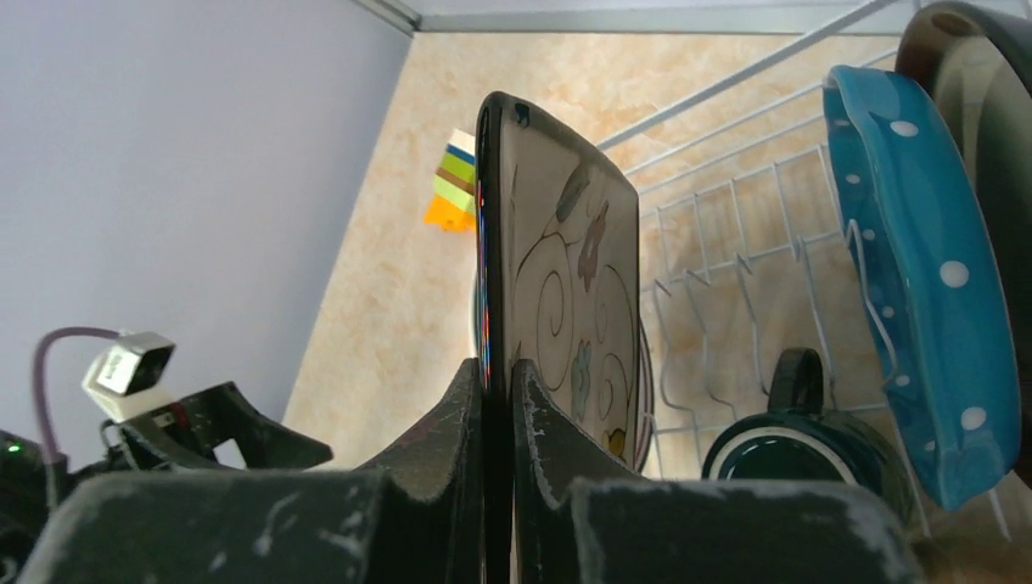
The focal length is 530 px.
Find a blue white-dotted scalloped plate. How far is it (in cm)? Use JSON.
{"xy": [908, 203], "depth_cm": 16.3}
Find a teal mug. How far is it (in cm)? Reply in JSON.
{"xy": [797, 443], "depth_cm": 24.9}
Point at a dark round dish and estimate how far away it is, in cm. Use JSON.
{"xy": [965, 45], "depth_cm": 18.2}
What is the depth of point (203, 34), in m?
0.656
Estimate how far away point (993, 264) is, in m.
0.156
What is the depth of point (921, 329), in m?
0.162
